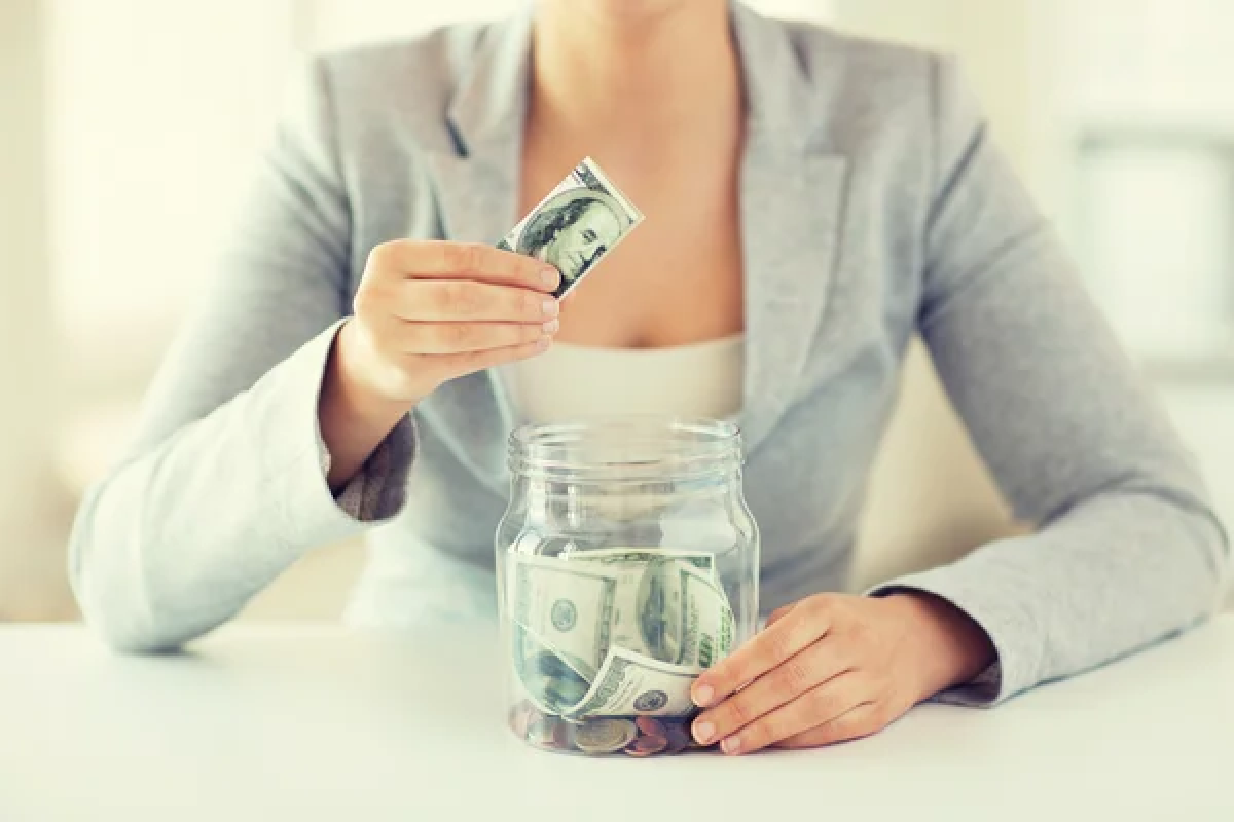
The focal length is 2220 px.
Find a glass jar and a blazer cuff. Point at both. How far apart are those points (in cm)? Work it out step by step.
Glass jar: at (620, 578), depth ≈ 106.6 cm
Blazer cuff: at (315, 459), depth ≈ 118.0 cm
Gap across the image ≈ 17.1 cm
Depth gap = 118.0 − 106.6 = 11.4 cm
Total distance = √(gap across the image² + depth gap²) = √(17.1² + 11.4²) = 20.6 cm
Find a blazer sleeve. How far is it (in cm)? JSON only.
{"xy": [1051, 434], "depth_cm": 140.9}
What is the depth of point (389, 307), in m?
1.11
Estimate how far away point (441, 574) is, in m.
1.49
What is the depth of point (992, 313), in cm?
143.8
